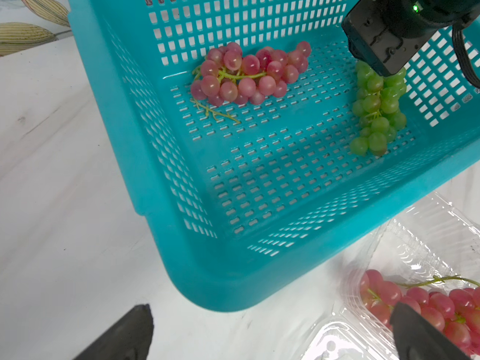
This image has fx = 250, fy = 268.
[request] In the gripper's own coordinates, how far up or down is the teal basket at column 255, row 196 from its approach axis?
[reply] 3.7 cm down
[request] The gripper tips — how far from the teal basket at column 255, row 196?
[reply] approx. 15.5 cm
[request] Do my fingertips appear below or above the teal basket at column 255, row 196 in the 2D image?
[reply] below
